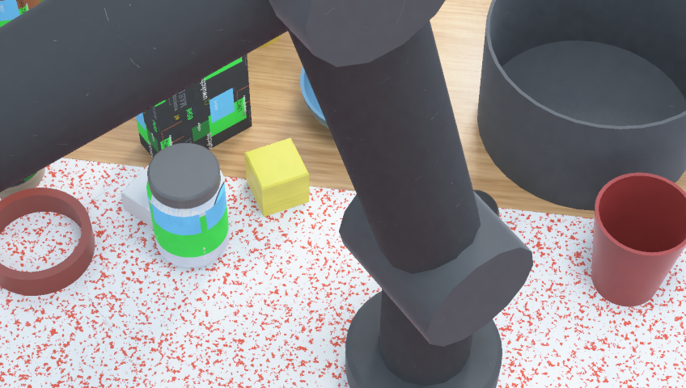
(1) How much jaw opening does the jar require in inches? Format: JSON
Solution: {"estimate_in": 2.3}
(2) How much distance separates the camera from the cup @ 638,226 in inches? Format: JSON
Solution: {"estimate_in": 44.4}
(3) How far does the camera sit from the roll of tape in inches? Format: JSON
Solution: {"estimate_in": 43.8}
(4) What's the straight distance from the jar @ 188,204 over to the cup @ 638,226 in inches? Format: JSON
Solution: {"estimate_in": 14.3}
